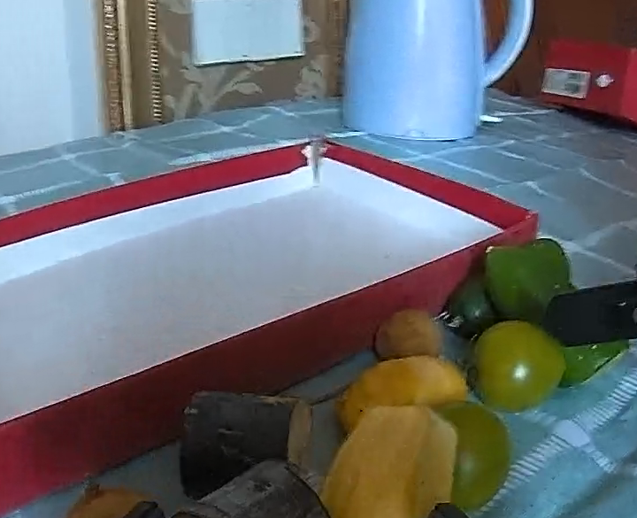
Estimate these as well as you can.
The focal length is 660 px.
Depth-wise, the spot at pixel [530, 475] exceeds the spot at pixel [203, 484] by 4.1 centimeters.
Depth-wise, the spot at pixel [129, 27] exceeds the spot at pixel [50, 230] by 38.4 centimeters.
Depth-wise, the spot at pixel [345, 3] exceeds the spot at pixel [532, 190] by 43.5 centimeters.
